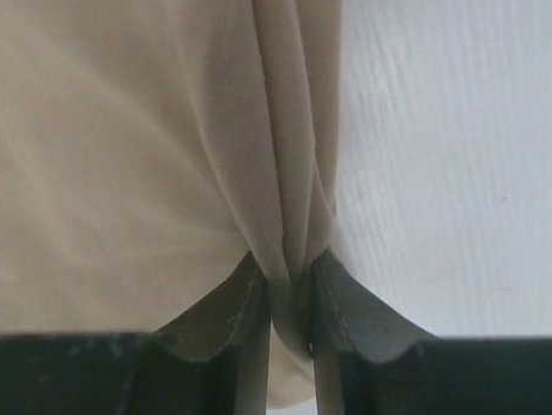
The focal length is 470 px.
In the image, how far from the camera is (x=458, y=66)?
168mm

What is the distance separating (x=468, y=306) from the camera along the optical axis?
21.4 centimetres

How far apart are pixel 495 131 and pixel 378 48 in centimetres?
5.7

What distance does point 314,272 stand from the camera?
11.7 cm

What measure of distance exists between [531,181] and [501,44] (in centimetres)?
5.8

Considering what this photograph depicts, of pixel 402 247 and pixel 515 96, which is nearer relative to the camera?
pixel 515 96

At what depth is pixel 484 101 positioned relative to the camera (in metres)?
0.173

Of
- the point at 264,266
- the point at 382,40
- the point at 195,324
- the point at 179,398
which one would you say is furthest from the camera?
the point at 382,40

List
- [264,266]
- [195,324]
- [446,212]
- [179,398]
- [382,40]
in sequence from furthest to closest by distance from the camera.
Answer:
[446,212] > [382,40] > [264,266] > [195,324] > [179,398]

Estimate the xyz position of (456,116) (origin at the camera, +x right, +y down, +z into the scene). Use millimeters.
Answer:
(69, -35, 176)

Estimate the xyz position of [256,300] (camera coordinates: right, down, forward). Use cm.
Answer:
(-0.4, 1.9, 9.9)

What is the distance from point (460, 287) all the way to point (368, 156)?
0.078 metres

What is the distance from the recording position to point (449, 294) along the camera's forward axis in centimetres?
21.1

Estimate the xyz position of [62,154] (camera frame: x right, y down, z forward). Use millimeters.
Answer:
(-78, -20, 172)

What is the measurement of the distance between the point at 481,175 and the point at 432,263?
4.4 cm

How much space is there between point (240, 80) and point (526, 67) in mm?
112

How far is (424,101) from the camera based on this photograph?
0.173 m

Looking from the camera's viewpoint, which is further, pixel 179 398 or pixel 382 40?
pixel 382 40

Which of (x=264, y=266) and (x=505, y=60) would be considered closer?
(x=264, y=266)

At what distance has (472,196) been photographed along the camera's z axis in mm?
190

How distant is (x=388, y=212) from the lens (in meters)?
0.194

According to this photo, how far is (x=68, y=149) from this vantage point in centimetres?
17.0

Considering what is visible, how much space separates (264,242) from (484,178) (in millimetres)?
106
